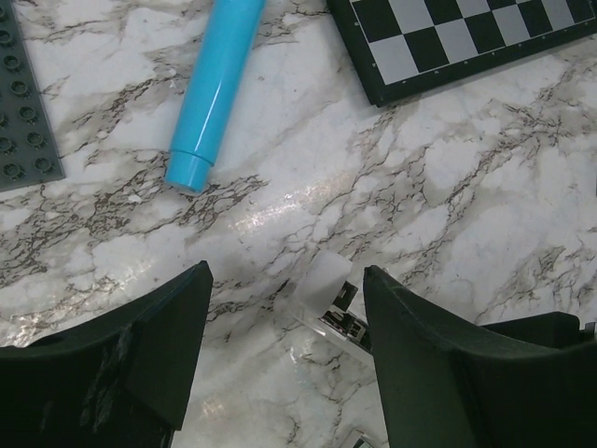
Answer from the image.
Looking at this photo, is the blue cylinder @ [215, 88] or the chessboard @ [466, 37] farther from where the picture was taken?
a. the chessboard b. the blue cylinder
a
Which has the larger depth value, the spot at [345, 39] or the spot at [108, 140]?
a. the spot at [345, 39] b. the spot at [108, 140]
a
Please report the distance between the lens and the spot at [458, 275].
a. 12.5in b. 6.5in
a
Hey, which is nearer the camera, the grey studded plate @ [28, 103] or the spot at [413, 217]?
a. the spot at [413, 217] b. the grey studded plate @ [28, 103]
b
